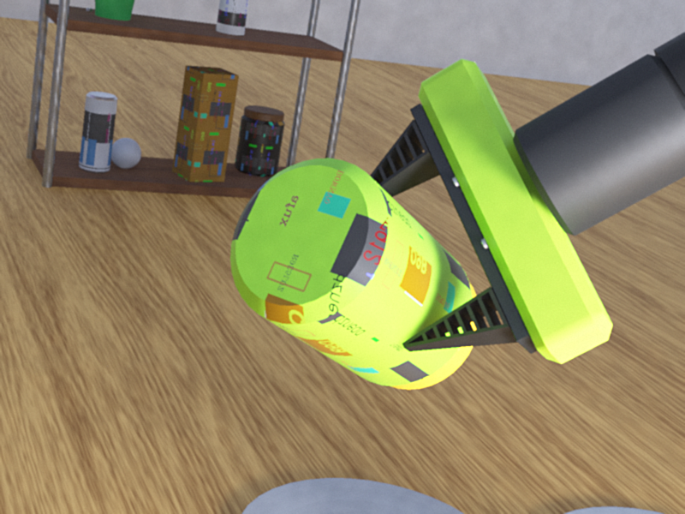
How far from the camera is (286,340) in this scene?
4.756 ft

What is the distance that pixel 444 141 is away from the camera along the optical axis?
0.520m

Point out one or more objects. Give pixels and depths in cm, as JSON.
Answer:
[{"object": "jar", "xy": [348, 271], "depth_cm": 45.7}]

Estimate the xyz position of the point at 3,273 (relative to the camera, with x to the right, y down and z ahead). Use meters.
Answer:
(-0.442, 0.022, 1.508)

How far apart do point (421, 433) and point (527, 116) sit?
2505 millimetres

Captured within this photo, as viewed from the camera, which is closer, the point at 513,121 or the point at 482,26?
the point at 513,121

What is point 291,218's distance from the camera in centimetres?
47.8

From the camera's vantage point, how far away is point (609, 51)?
470.7cm

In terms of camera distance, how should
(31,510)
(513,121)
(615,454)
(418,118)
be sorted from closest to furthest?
(418,118)
(31,510)
(615,454)
(513,121)

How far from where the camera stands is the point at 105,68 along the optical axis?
10.377 ft

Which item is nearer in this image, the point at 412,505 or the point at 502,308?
the point at 502,308

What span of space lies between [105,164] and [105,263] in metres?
0.434

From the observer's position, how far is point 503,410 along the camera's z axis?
1351mm

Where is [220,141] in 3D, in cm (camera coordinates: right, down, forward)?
(-21.8, -20.6, 206.4)

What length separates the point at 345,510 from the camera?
1.053 meters

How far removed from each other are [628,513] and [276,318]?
0.744m

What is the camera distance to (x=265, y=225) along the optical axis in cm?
48.3

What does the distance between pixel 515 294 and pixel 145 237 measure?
1.332 m
